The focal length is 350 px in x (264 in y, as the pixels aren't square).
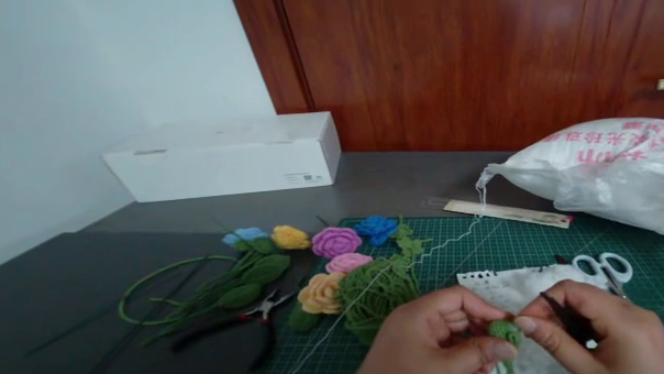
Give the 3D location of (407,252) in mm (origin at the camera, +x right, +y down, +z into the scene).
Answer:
(95, 116, 456)

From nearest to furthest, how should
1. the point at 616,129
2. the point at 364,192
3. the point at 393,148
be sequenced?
1. the point at 616,129
2. the point at 364,192
3. the point at 393,148

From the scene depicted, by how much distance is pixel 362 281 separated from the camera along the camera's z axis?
352 millimetres

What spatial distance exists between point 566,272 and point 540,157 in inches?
7.94

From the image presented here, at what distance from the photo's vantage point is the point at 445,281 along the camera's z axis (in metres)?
0.399

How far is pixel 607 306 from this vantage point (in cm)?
16.5

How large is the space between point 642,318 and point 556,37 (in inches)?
27.83

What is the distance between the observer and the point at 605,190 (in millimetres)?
285

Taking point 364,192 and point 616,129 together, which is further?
point 364,192

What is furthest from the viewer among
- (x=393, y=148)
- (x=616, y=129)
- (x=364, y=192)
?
(x=393, y=148)

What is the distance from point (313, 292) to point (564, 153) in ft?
1.244

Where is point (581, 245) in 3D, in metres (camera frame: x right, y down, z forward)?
(0.325, 0.106, 0.393)

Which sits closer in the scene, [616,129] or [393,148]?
[616,129]

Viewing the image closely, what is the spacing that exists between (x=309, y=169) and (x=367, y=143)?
248 mm

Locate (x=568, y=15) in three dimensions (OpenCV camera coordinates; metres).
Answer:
(0.428, -0.438, 0.559)

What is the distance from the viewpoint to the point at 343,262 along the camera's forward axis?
0.440m

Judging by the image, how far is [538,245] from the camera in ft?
1.367

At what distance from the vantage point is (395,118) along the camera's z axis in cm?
83.2

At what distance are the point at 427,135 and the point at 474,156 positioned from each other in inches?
5.45

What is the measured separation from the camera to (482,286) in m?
0.366

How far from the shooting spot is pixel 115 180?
799 millimetres

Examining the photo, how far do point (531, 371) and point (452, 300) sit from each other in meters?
0.139

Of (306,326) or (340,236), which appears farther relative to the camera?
(340,236)
